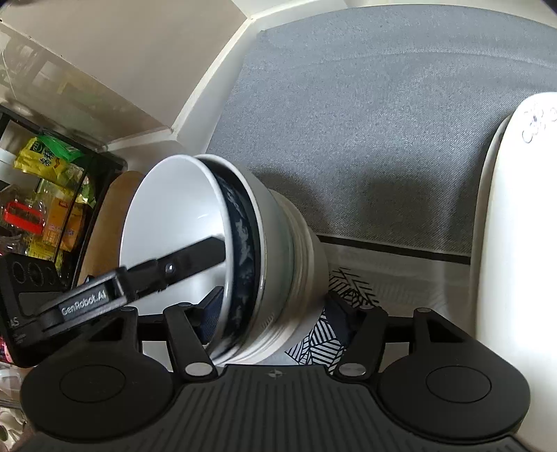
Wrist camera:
Q1. Judging from the image, how far is the black-and-white striped dish at (324, 334) from the grey mat at (383, 121)?
A1. 16.3 centimeters.

Q2. Where along the depth axis is the grey mat at (383, 121), counting from the camera?
A2. 18.0 centimeters.

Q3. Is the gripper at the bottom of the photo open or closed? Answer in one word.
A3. Open

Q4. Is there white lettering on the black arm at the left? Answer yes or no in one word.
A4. Yes

Q5. Could you estimate how far the white inner bowl at (174, 225) is from the camera?
A5. 16.5 centimeters.

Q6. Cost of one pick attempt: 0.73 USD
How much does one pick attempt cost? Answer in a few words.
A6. 0.73 USD

Q7. Which is farther from the spot the photo was taken from, the point at (238, 431) or the point at (195, 197)?
A7. The point at (195, 197).

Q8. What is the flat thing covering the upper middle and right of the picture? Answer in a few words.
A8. A grey mat

